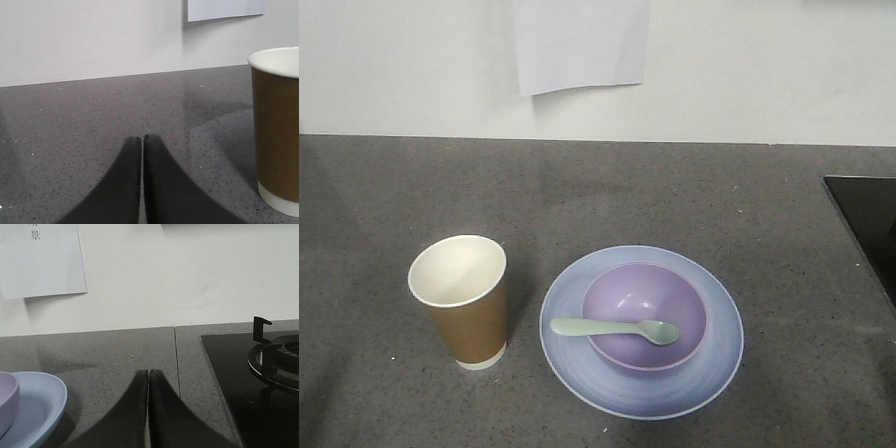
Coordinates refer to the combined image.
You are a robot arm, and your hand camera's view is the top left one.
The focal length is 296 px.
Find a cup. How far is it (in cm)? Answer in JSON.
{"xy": [296, 130], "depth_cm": 22.7}
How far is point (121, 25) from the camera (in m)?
0.635
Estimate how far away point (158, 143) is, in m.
0.107
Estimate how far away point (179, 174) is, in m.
0.087
